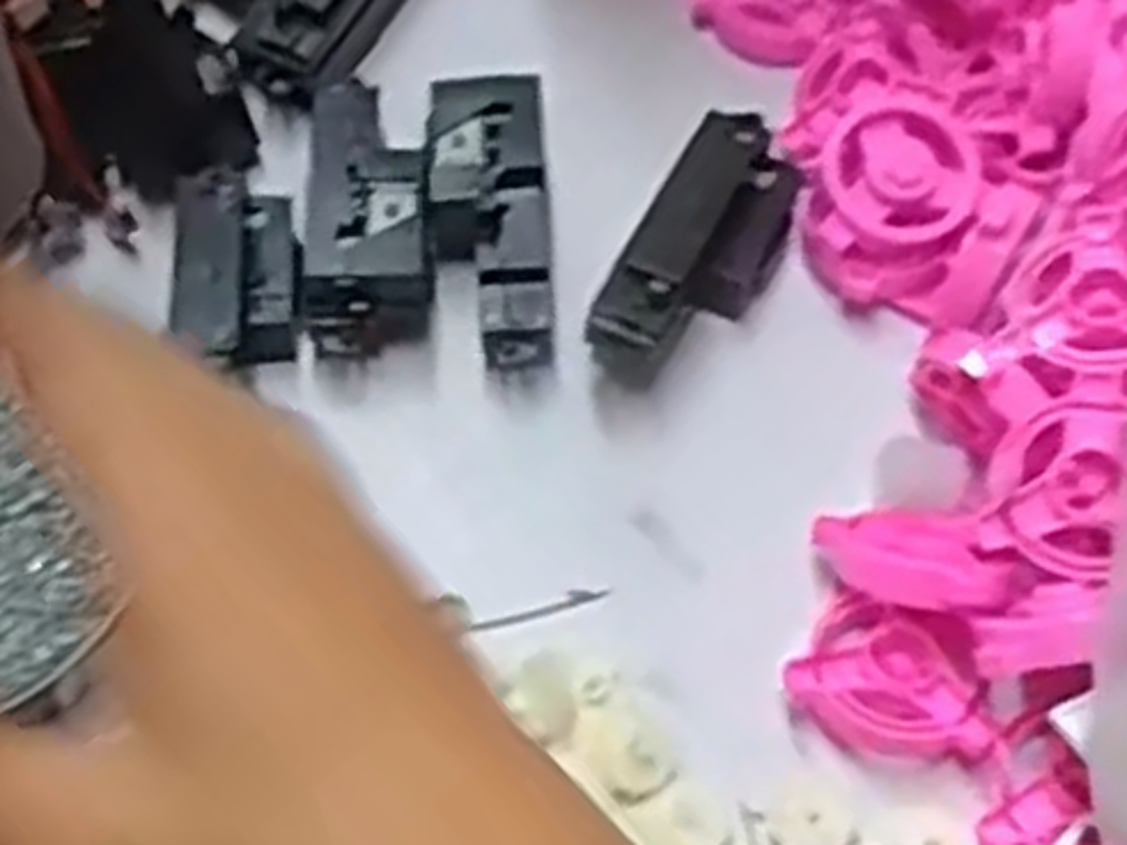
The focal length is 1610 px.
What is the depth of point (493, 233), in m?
0.497
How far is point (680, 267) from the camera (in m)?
0.481
